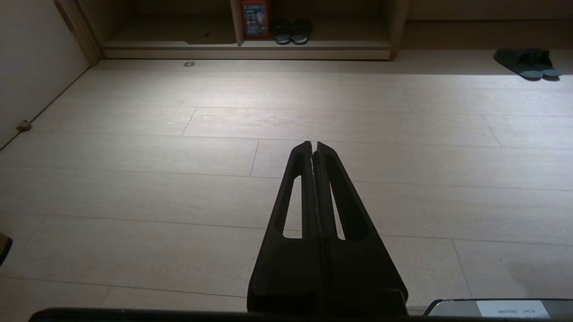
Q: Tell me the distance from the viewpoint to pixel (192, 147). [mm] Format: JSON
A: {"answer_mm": 1106}
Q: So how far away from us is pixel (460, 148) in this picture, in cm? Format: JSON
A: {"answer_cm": 105.3}
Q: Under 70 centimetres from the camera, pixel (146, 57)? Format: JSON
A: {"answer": false}
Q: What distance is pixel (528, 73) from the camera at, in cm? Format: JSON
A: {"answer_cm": 136.0}
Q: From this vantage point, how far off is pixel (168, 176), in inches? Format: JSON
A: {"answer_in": 39.8}
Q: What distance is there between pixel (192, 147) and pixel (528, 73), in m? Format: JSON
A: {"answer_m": 1.563}
